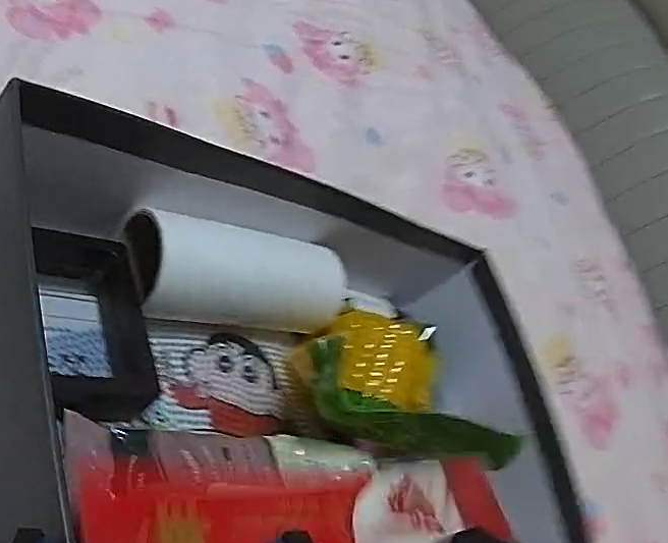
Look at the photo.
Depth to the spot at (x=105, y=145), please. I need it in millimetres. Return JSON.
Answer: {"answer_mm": 201}
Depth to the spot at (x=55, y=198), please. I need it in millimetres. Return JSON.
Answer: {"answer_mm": 207}
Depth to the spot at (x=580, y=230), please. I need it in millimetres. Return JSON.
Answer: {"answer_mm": 698}
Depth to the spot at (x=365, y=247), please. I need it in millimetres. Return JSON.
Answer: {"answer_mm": 324}
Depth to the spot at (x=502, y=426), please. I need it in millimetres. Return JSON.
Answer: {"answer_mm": 355}
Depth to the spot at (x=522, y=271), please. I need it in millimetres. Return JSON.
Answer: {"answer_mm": 545}
